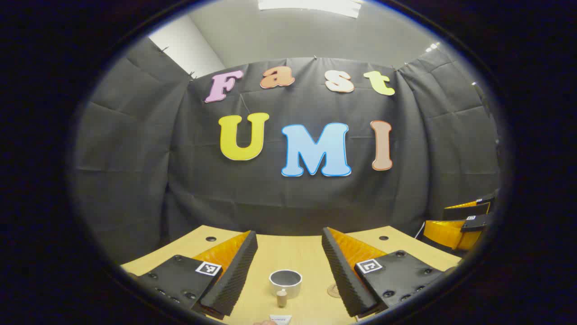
Between the surface at (183, 81) and the yellow desk at (288, 250), the more distant from the lens is the surface at (183, 81).
The estimated depth of the surface at (259, 116) from the camera is 646 millimeters.
The surface at (349, 206) appears at a camera distance of 607 millimeters.
In the real scene, the yellow desk at (288, 250) and the surface at (349, 206) are separated by 353 millimeters, point to point.
Seen from the camera, the surface at (369, 104) lies at a depth of 589 millimeters.
